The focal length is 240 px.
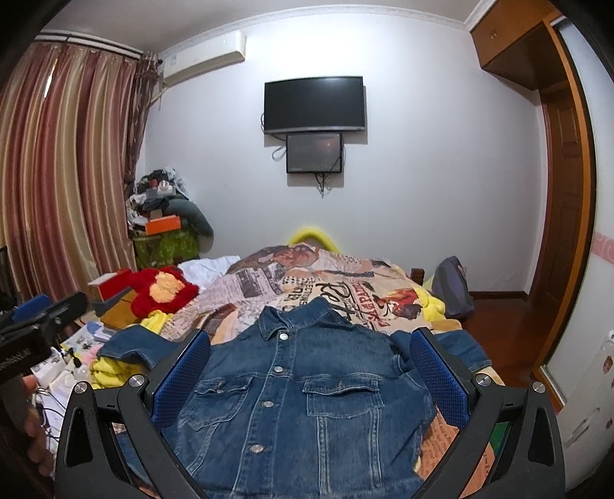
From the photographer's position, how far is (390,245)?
1738 mm

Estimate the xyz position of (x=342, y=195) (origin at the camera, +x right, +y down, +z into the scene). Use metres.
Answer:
(0.251, -0.468, 1.690)

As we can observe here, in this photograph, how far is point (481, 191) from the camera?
1450mm

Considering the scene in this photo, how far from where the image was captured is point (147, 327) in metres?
0.522

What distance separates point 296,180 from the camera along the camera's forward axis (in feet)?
5.622

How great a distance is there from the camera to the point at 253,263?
0.993 m

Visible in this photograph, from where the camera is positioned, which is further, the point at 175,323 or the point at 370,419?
the point at 175,323

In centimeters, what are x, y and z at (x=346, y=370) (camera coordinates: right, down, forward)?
(7.4, 21.8, 41.9)

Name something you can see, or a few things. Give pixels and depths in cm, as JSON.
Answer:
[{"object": "backpack", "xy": [452, 288], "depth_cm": 146.3}, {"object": "jacket", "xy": [291, 403], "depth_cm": 33.6}]

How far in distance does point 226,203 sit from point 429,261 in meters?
1.742

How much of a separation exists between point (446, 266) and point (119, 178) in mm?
2756

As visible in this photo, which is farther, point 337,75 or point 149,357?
point 337,75

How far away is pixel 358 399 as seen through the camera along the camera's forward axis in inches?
13.07

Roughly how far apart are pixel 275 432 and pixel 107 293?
48.66 inches

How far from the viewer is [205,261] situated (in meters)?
1.199

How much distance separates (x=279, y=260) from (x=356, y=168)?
1010 mm

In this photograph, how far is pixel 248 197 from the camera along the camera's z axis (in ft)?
5.969
